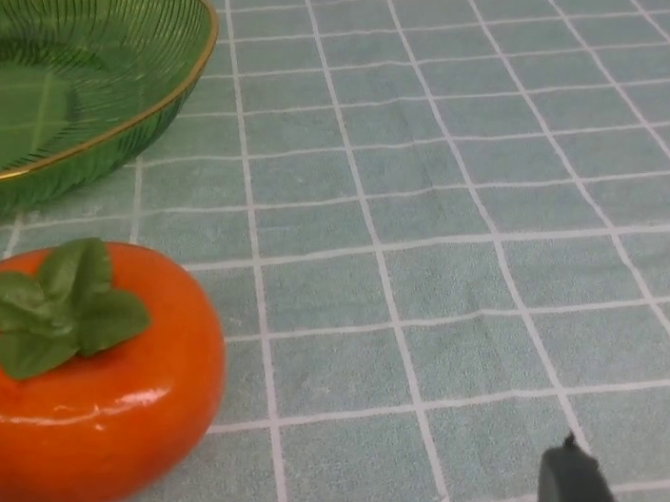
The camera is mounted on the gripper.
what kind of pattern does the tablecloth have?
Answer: it has a grid of thin white lines on a pale green background.
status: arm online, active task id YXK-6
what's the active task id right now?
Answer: the active task id is YXK-6.
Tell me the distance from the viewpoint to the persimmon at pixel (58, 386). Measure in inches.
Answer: 8.2 inches
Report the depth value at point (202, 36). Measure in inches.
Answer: 15.3 inches
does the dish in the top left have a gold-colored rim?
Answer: yes, it does.
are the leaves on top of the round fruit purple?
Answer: no, they're green.
